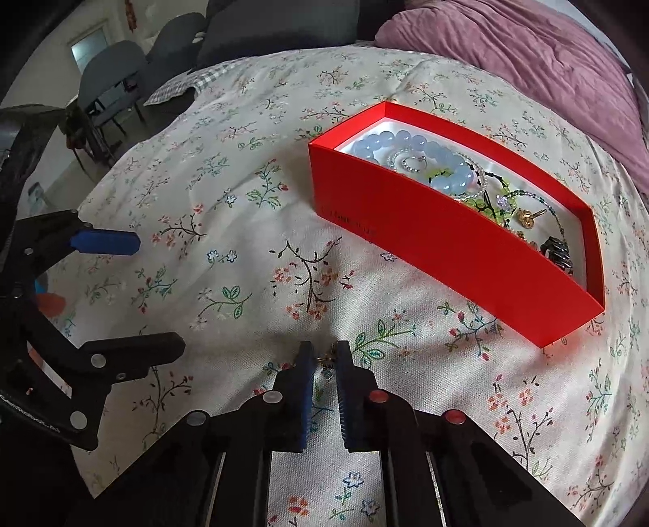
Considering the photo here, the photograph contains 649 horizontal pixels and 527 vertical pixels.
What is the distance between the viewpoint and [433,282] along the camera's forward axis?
0.134m

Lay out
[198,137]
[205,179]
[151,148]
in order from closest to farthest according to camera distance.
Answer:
[205,179], [198,137], [151,148]

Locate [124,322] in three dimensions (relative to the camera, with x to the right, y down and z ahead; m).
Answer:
(-0.142, 0.026, 0.133)

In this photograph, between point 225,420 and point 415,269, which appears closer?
point 225,420

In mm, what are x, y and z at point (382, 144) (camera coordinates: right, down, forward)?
(38, -95, 147)

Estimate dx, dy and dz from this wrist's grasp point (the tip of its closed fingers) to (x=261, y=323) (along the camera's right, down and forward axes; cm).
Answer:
(-3.7, -1.5, 0.4)

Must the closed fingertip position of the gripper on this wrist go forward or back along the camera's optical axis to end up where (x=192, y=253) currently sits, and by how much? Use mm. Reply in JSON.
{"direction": "forward", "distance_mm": 29}

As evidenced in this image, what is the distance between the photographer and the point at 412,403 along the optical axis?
0.349 feet

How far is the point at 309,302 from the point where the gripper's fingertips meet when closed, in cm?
3.0

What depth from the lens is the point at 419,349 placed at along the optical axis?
11.9cm

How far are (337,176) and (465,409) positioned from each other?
0.458ft

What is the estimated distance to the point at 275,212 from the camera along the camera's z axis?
169 millimetres

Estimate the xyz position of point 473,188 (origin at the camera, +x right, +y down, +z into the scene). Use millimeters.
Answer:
(86, -56, 120)

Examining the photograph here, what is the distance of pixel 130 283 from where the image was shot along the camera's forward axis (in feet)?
0.490

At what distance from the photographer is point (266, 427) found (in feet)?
0.211

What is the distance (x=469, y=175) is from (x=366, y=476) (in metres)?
0.167

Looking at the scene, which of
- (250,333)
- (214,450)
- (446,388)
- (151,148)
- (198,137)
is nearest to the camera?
(214,450)

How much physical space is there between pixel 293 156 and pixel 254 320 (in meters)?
0.143

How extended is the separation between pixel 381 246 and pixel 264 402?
0.362 feet

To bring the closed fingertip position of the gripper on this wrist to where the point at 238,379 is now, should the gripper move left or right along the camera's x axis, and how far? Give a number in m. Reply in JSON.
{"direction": "left", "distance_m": 0.047}

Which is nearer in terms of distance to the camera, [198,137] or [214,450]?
[214,450]

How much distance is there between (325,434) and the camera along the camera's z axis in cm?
10.4

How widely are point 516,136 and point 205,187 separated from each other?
1.132 ft

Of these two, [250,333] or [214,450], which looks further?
[250,333]

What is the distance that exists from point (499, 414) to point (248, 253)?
0.176m

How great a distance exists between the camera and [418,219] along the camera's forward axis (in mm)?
113

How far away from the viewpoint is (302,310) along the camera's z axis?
0.135 metres
